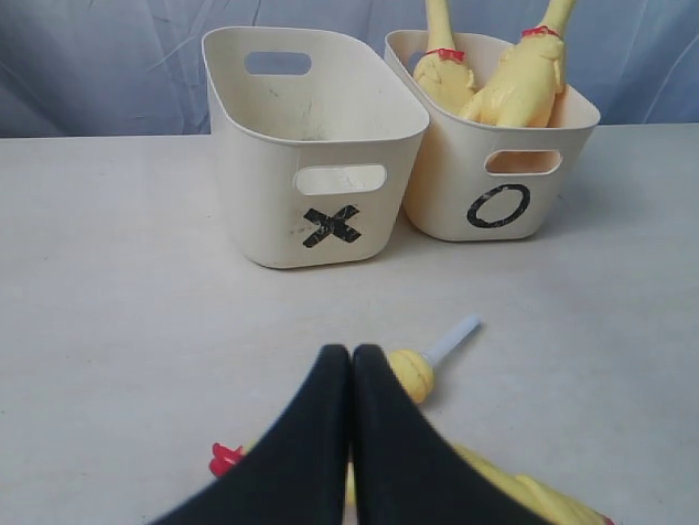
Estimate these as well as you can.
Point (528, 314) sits 52 centimetres from the camera.
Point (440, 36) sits 63 centimetres from the camera.
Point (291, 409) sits 9 centimetres from the camera.
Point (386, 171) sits 45 centimetres from the camera.
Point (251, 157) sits 42 centimetres from the camera.
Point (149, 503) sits 34 centimetres from the camera.
